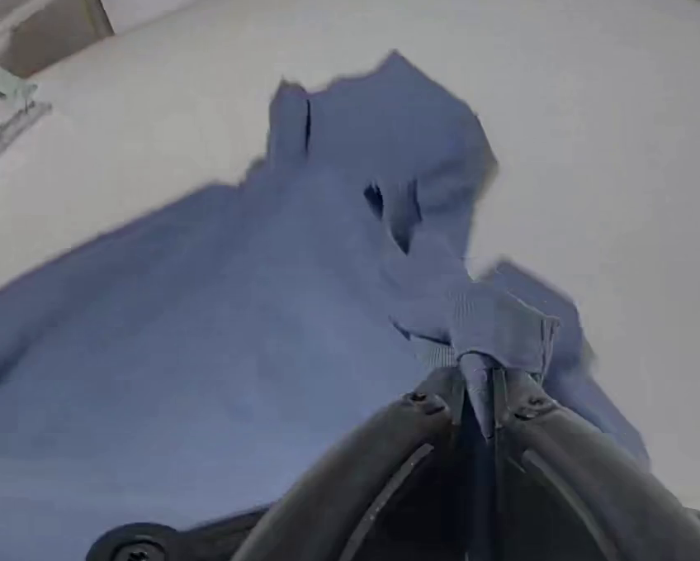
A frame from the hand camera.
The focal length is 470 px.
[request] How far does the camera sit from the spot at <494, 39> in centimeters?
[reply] 47.0
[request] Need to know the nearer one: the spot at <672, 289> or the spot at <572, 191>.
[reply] spot at <672, 289>
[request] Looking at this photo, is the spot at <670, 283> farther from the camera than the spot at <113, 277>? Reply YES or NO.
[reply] NO
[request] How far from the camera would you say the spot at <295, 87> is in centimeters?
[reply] 48.0
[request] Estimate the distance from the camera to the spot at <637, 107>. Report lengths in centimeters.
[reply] 32.0
